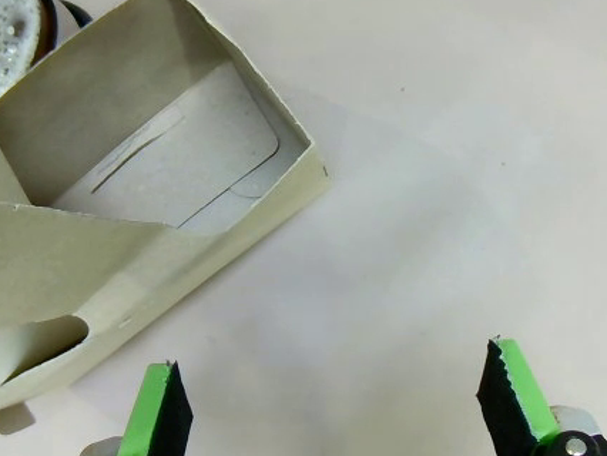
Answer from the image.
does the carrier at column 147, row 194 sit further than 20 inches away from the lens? No
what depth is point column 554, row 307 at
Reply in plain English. As far as I can tell, point column 554, row 307 is 9 inches from the camera.
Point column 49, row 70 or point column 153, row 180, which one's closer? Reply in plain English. Of point column 153, row 180 and point column 49, row 70, the shallower in depth is point column 49, row 70.
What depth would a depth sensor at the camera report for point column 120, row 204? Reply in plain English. From where the picture was taken, point column 120, row 204 is about 10 inches away.
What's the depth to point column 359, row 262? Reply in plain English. The camera's distance to point column 359, row 262 comes out to 9 inches.
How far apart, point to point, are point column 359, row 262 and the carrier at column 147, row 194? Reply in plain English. Straight-line distance, point column 359, row 262 to the carrier at column 147, row 194: 4 inches.
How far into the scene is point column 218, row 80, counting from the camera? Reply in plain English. Relative to the camera, point column 218, row 80 sits at a depth of 10 inches.
